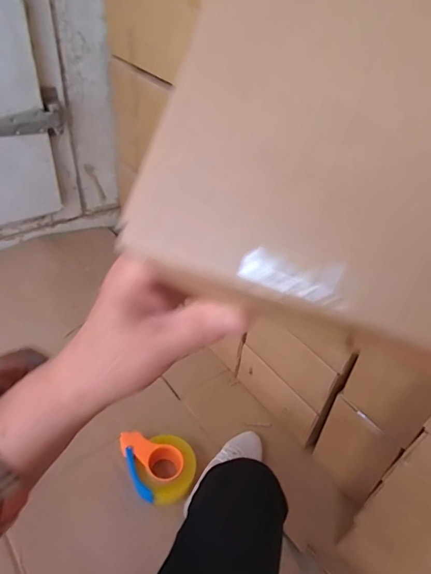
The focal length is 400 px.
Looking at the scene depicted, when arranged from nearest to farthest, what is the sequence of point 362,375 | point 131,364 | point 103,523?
point 131,364 < point 362,375 < point 103,523

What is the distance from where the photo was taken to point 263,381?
1037 millimetres

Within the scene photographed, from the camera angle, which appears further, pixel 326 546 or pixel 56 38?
pixel 56 38

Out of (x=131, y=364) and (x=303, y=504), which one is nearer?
(x=131, y=364)

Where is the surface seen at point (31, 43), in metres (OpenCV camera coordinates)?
(-0.530, -0.703, 1.151)

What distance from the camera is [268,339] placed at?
3.376 ft

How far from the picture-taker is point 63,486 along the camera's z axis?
2.785 ft

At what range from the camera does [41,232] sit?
1.469 meters

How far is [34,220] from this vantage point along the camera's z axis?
1.422 meters

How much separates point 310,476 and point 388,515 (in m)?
0.337

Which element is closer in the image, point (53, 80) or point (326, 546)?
point (326, 546)

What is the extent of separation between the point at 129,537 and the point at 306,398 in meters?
0.491

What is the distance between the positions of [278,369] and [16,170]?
1.040 meters

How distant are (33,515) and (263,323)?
0.649 m

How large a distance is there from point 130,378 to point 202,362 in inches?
35.61

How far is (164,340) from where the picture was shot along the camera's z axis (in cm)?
20.6

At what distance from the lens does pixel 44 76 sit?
4.022 feet

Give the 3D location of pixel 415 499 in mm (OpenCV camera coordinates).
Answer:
(287, 306, 575)

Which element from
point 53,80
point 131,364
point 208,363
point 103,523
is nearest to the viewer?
point 131,364

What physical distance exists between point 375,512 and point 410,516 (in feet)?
0.241

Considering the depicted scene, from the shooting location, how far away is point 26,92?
1163 millimetres

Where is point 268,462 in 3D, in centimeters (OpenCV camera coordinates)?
(13.3, 43.9, 99.8)

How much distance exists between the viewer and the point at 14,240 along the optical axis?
56.20 inches
